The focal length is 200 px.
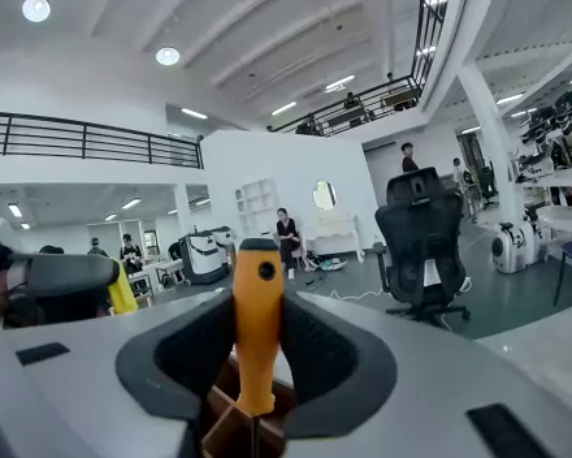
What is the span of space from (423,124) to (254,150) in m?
4.207

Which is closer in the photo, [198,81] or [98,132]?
[98,132]

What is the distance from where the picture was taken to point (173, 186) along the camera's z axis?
4.296 metres

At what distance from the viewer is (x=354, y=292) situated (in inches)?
92.78

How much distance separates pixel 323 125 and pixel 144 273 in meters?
5.890

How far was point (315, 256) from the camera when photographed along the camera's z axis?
11.766 ft

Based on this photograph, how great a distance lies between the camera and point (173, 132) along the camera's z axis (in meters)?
4.893

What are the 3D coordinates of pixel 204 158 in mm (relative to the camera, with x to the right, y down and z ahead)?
(-2262, -1957, 4908)

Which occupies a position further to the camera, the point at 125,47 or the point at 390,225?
the point at 125,47

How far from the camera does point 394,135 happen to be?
14.779 feet

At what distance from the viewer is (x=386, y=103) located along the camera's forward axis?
432.6 centimetres

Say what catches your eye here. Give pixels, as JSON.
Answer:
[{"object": "orange-handled screwdriver", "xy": [256, 328]}]

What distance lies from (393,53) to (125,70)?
760.4 cm

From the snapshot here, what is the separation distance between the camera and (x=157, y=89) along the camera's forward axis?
379.2cm

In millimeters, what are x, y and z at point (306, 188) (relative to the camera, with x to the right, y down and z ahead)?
(417, -816, 3899)

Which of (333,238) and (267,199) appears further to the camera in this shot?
(267,199)

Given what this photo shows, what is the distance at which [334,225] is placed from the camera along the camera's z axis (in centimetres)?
354.2

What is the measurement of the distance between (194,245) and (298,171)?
261.4 centimetres
